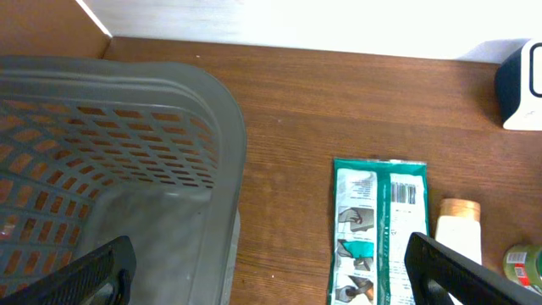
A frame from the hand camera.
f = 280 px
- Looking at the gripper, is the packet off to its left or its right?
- Right
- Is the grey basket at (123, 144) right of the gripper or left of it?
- Left
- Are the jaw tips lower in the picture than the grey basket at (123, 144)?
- Yes
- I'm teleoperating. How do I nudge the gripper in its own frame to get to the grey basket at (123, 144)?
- 17.0 cm left, 5.6 cm down, 21.4 cm forward
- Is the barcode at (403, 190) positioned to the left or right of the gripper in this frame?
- Right
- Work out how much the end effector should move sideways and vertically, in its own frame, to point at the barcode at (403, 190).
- 20.0 cm right, 16.2 cm down
